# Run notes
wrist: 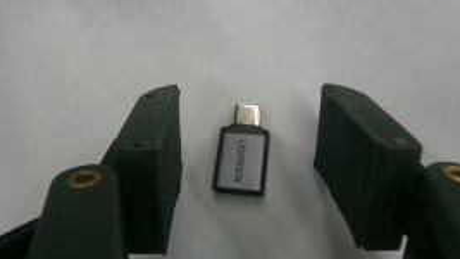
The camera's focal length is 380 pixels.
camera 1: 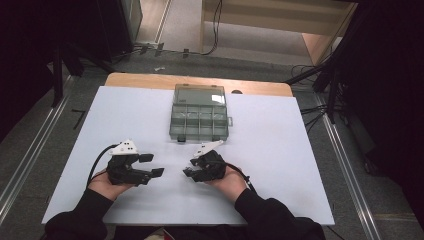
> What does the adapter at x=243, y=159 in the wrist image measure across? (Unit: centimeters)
Somewhere near 1.3 cm.
